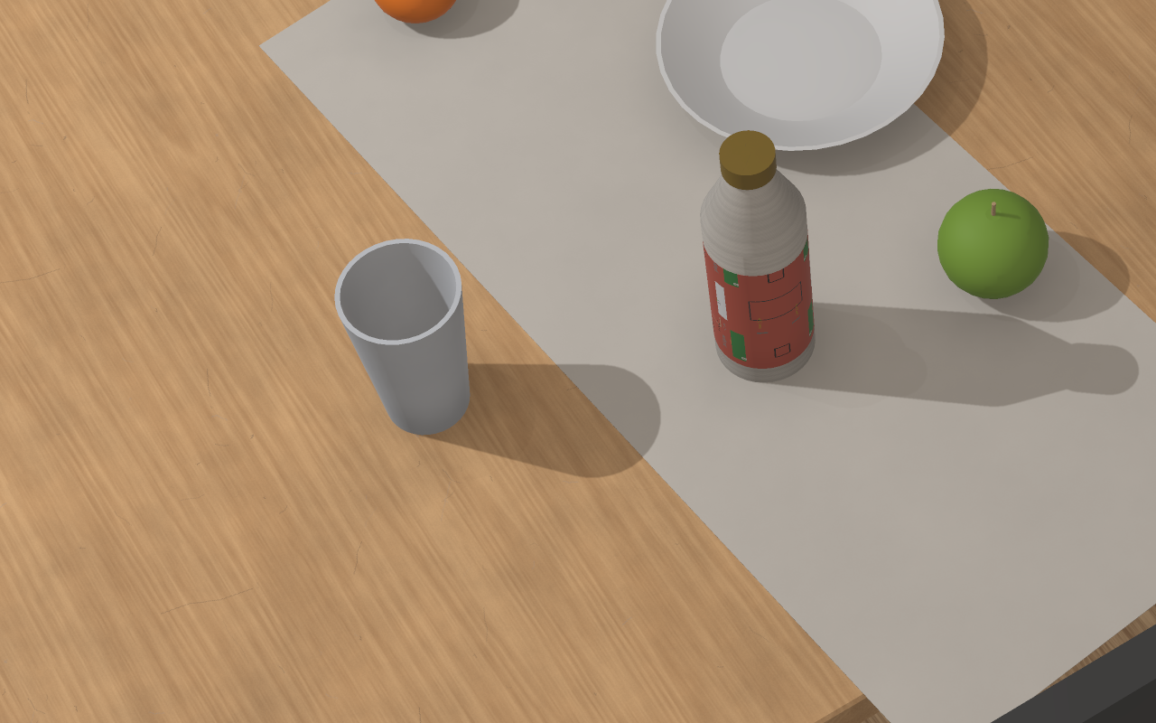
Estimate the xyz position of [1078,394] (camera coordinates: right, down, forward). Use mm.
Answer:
(285, 19, 1678)

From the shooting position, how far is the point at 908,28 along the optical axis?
1.819 m

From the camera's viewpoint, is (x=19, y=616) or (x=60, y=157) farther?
(x=60, y=157)

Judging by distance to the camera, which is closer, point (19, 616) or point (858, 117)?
point (19, 616)

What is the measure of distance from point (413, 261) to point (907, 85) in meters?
0.338

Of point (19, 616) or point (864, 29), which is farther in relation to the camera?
point (864, 29)

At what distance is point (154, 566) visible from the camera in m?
1.682

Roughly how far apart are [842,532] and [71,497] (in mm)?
446

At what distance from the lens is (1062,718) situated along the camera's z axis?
1.188 metres

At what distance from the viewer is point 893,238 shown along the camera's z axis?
1751mm

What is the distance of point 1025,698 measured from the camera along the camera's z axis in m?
1.579

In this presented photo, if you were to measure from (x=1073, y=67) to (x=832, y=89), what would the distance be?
0.485ft

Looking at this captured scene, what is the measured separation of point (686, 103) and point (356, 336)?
0.291 metres

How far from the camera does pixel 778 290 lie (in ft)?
5.349

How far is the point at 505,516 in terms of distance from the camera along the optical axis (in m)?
1.675

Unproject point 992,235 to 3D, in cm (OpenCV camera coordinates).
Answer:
(23.5, -7.1, 167.5)

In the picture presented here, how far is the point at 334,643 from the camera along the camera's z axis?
1642 mm

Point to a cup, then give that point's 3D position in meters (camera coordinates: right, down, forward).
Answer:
[406, 307], at (-0.098, -0.031, 1.692)
